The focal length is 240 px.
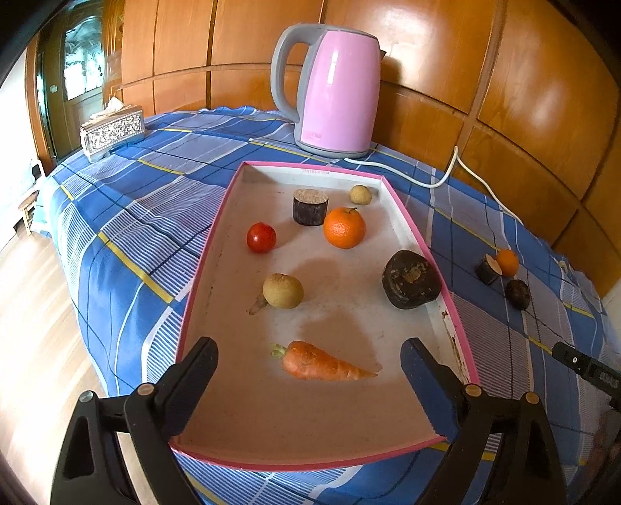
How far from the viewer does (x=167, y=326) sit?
0.149 m

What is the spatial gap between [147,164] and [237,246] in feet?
0.972

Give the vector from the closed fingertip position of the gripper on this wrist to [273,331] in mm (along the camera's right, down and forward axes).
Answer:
(-23, 6, 26)

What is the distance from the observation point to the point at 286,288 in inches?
6.18

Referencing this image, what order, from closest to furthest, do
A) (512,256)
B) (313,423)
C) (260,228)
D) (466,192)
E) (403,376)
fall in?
(313,423) → (403,376) → (260,228) → (512,256) → (466,192)

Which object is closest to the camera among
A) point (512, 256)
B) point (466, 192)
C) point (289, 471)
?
point (289, 471)

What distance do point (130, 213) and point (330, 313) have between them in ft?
0.841

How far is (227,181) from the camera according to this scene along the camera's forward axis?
28.6 cm

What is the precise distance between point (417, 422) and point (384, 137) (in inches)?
21.47

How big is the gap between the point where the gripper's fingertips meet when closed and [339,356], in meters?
0.036

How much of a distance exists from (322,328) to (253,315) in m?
0.049

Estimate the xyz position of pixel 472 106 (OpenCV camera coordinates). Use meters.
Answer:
(0.346, -0.346, 0.321)

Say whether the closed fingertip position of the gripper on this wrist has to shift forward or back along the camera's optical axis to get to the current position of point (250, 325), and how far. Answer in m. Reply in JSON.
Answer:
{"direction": "forward", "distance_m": 0.026}

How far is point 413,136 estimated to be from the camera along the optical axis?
43.7cm

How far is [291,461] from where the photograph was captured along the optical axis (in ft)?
0.308

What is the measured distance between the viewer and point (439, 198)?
34.3 cm

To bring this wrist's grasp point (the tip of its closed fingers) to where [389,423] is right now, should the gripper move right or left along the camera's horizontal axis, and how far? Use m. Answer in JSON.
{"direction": "right", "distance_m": 0.052}

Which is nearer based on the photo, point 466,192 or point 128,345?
point 128,345

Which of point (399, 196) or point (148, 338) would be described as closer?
point (148, 338)

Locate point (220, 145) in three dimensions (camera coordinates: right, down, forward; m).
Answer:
(-0.163, -0.231, 0.377)

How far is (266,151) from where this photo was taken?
14.38 inches

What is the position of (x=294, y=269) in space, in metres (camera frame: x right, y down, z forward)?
(-0.011, -0.001, 0.195)

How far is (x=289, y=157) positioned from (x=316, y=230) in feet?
0.635

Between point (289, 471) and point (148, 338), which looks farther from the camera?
point (148, 338)

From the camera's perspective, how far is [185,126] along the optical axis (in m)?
0.464

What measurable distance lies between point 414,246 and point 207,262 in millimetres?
183

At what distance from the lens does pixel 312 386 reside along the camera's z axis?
13.5 centimetres
